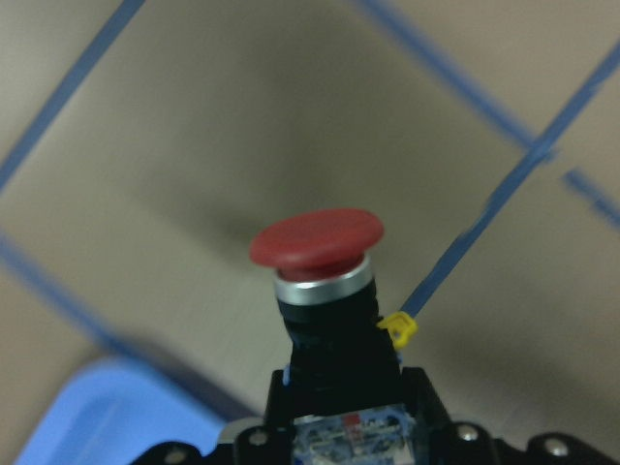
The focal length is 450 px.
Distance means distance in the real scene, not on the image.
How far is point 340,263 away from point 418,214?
0.16 m

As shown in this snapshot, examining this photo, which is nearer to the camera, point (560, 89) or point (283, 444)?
point (283, 444)

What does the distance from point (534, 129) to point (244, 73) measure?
17.6 cm

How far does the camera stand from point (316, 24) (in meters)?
0.27

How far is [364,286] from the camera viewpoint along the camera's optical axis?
0.12 meters

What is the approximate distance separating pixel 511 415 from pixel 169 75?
29.2 cm

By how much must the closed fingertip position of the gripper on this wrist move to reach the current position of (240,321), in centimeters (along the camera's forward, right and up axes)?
(11.2, -5.6, 0.5)

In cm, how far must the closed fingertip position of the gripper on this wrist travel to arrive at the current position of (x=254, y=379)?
12.7

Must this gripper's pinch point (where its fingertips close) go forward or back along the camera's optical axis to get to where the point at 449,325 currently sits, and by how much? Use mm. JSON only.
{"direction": "forward", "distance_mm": 112}

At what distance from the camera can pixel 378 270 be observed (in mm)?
271

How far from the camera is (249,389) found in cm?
27.4

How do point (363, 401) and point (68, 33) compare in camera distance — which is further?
point (68, 33)

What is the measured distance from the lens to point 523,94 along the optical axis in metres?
0.27

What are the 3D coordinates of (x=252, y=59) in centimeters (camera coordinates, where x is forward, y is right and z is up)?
(26.6, -3.6, 10.3)

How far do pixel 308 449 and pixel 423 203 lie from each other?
0.571ft

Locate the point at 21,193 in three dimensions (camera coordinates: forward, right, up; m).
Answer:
(0.268, -0.174, 0.025)

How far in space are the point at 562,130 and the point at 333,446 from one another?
0.23 metres

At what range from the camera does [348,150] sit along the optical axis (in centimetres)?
26.9

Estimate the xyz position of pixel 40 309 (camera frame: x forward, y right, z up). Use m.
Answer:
(0.271, -0.165, -0.045)

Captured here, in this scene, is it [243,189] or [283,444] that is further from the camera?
[243,189]

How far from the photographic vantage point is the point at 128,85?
0.874ft

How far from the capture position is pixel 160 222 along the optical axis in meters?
0.27

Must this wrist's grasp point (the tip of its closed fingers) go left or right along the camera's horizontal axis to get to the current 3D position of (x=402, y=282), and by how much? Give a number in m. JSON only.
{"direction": "right", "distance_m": 0.042}

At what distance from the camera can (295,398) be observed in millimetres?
133

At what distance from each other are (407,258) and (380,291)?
26 mm
